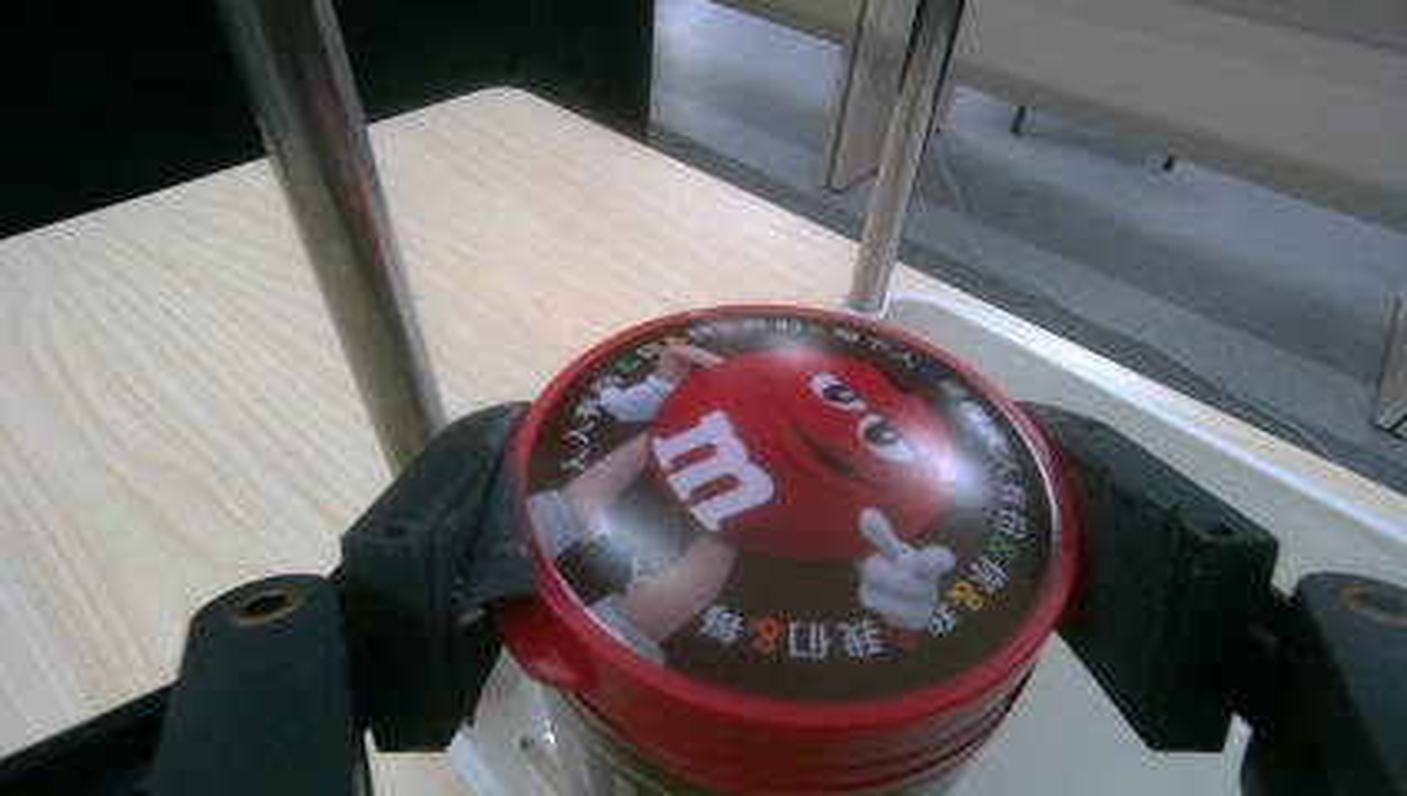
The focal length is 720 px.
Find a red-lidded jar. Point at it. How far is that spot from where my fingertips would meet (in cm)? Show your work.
Where the fingertips would meet: pixel (759, 439), depth ≈ 11.2 cm
Red-lidded jar: pixel (798, 512), depth ≈ 7.7 cm
Ahead = object depth − fingertip depth = 7.7 − 11.2 = -3.5 cm
Right of the fingertips ≈ 0.1 cm
Down from the fingertips ≈ 0.6 cm
Distance = √(ahead² + right² + down²) = √((-3.5)² + 0.1² + 0.6²) = 3.6 cm
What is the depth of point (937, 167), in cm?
191.0
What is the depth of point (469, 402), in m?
0.308
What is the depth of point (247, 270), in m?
0.362
